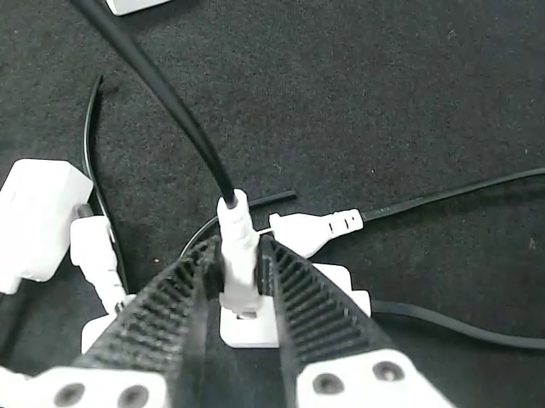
distance point x=124, y=367 to the white plug near x=234, y=217 (centimeters): 5.2
the white plug near x=234, y=217 depth value (centimeters): 11.8
camera-to-point x=20, y=87 distance (centimeters): 21.3
